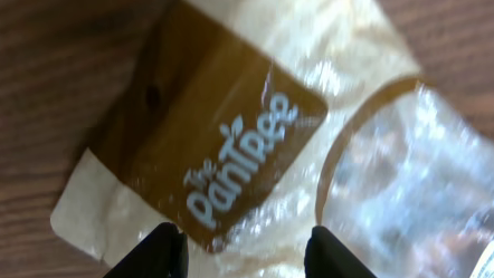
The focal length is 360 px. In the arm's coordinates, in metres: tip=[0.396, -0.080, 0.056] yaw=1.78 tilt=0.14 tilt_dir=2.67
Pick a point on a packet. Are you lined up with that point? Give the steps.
Packet: at (214, 96)
Spot straight below the gripper: (226, 144)
Error right in the image ≈ -0.006 m
Error up in the image ≈ 0.027 m
Image right, in the arm's axes = (cos(yaw), sin(yaw)) = (cos(1.78), sin(1.78)) = (-0.208, 0.978)
Image up, in the arm's axes = (-sin(yaw), cos(yaw)) = (-0.978, -0.208)
Move = error right × image right + error up × image up = -0.006 × (-0.208, 0.978) + 0.027 × (-0.978, -0.208) = (-0.025, -0.011) m
Goal = tip + move = (0.396, -0.080) + (-0.025, -0.011) = (0.371, -0.091) m
Distance to move = √((-0.025)² + (-0.011)²) = 0.027 m
Lined up (within 0.02 m)? 0.027 ≥ 0.02, so no
